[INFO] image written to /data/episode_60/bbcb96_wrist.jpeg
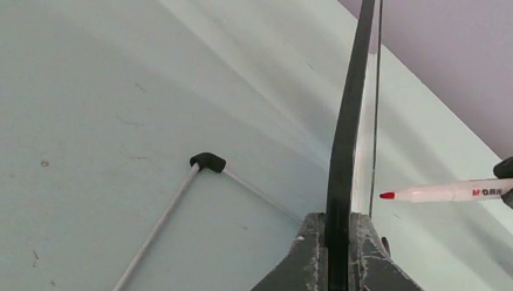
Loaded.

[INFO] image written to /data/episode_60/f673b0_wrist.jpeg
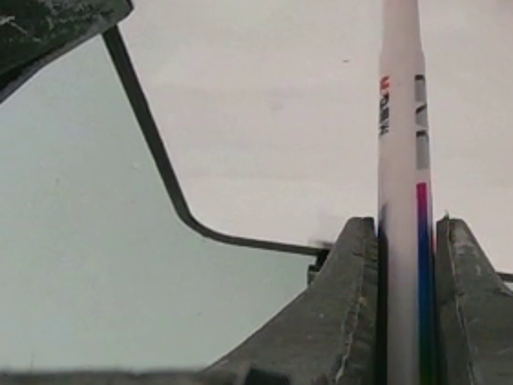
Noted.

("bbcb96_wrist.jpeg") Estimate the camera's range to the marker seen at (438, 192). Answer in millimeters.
241 mm.
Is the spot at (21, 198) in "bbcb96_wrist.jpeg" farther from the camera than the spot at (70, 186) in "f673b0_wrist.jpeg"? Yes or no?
No.
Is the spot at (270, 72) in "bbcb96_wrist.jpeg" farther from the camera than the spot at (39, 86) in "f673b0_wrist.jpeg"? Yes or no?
Yes.
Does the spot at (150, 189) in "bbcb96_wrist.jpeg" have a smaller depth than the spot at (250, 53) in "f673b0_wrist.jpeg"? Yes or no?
No.
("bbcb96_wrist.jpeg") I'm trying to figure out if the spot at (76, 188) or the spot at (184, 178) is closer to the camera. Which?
The spot at (76, 188).
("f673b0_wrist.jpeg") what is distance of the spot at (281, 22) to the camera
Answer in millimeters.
219 mm.
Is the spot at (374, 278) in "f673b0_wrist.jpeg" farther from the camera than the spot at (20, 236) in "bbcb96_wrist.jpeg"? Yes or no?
No.
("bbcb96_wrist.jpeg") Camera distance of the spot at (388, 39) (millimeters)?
798 mm.
